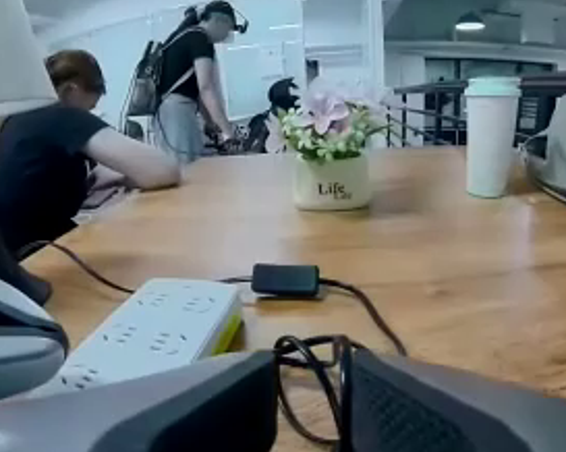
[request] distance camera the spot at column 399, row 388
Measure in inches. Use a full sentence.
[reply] The camera sees the spot at column 399, row 388 at a depth of 3.1 in.
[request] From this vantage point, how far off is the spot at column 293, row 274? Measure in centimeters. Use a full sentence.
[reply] The depth of the spot at column 293, row 274 is 27.3 cm.
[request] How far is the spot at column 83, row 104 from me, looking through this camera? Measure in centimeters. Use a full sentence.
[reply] From the viewpoint of this photo, the spot at column 83, row 104 is 75.3 cm away.
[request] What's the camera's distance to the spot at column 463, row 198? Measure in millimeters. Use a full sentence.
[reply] In this image, the depth of the spot at column 463, row 198 is roughly 455 mm.
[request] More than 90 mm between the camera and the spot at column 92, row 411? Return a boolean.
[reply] false
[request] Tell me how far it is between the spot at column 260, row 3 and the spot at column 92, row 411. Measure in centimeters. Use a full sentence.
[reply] The distance separating the spot at column 260, row 3 and the spot at column 92, row 411 is roughly 453.9 cm.
